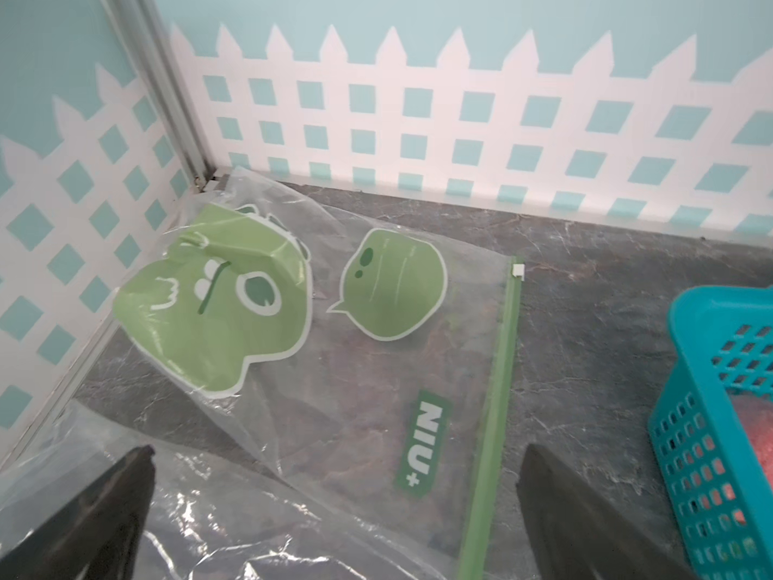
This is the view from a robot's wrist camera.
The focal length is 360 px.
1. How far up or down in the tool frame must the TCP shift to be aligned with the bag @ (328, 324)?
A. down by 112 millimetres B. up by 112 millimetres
A
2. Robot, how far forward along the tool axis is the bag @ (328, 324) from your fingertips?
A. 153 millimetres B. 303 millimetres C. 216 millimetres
C
